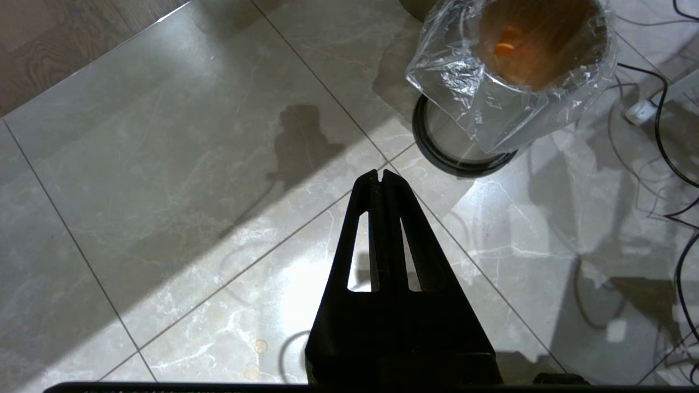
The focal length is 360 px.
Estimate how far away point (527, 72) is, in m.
0.649
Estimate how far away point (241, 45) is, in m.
0.866
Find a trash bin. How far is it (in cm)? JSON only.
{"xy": [513, 64], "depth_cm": 66.7}
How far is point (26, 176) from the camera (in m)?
0.788
